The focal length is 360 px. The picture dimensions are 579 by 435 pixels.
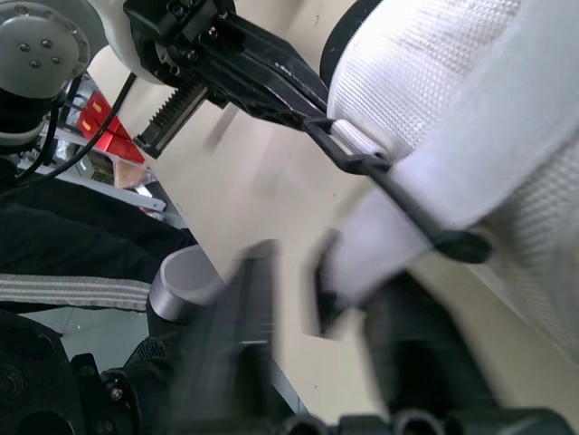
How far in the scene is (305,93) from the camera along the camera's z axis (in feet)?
0.411

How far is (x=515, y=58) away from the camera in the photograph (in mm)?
64

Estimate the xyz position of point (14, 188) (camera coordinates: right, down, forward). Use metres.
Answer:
(-0.210, -0.024, 0.268)

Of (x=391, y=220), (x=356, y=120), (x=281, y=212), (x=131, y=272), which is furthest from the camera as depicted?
(x=131, y=272)

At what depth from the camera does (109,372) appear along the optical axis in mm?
254

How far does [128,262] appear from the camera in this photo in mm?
704

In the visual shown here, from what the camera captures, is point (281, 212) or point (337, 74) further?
point (281, 212)

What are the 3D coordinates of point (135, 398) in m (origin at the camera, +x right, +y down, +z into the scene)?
(-0.106, 0.122, 0.243)

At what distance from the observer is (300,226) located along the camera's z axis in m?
0.180

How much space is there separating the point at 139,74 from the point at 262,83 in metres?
0.072

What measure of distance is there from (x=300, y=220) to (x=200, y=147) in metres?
0.106

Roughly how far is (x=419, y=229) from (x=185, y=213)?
0.201m

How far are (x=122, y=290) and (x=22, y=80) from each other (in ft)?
1.864

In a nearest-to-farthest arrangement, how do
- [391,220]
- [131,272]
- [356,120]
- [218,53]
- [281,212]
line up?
1. [391,220]
2. [356,120]
3. [218,53]
4. [281,212]
5. [131,272]

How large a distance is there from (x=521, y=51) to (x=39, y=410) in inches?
10.02

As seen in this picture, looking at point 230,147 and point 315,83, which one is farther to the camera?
point 230,147

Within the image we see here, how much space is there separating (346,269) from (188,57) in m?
0.115

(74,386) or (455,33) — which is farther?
(74,386)

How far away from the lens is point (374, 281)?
0.071 metres

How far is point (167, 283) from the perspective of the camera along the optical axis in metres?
0.361

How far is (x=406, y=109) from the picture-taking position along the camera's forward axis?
87 mm

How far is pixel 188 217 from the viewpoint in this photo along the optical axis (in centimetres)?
23.7

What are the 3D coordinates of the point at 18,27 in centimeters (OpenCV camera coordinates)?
(-12.8, -9.1, 16.6)
